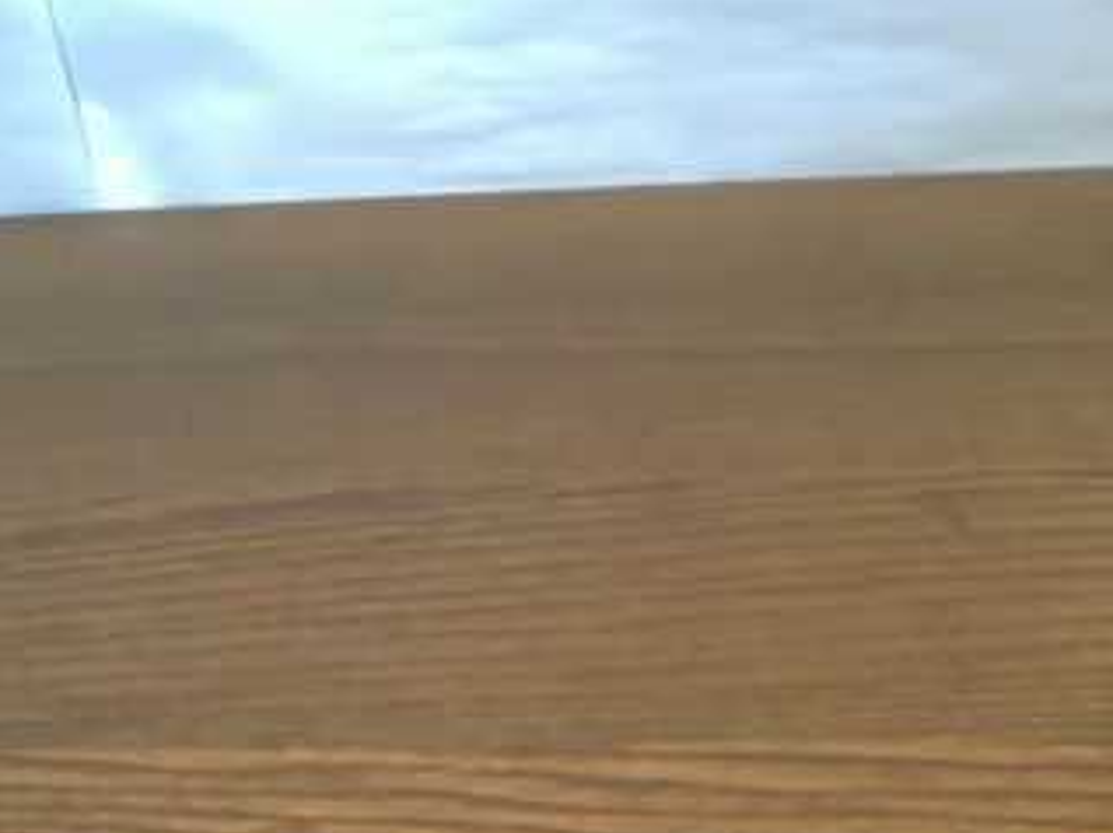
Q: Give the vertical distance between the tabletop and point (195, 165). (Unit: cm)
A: 2.3 cm.
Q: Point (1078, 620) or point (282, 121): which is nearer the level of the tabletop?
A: Point (1078, 620).
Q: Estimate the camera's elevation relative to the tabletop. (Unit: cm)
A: 24.2 cm.
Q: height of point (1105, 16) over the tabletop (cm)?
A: 7.4 cm.
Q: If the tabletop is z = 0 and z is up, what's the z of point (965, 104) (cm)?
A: 3.6 cm.
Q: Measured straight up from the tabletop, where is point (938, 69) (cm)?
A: 5.3 cm.
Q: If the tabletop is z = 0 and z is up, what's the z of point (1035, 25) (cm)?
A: 7.2 cm.
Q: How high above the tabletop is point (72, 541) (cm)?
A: 0.0 cm.
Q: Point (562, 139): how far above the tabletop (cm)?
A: 2.8 cm.
